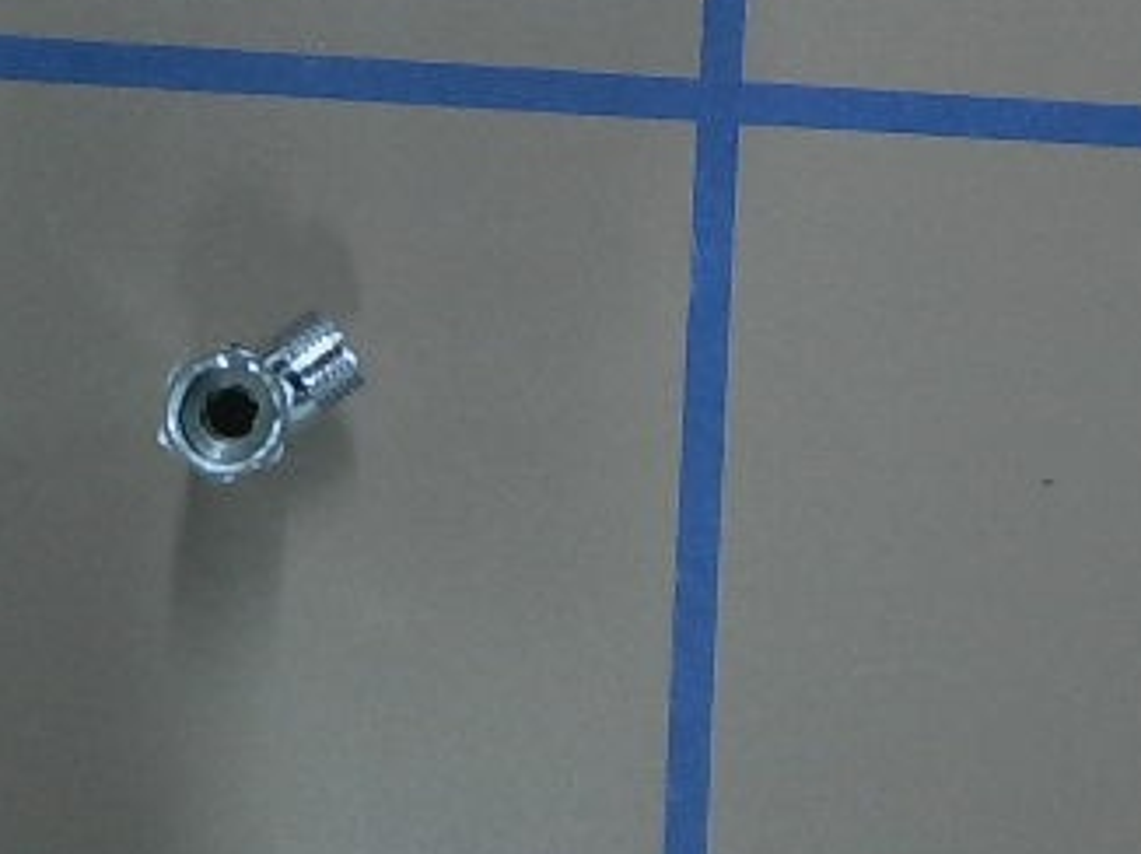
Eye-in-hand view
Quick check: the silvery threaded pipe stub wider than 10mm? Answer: Yes
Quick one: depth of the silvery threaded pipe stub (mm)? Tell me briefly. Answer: 321mm from the camera.
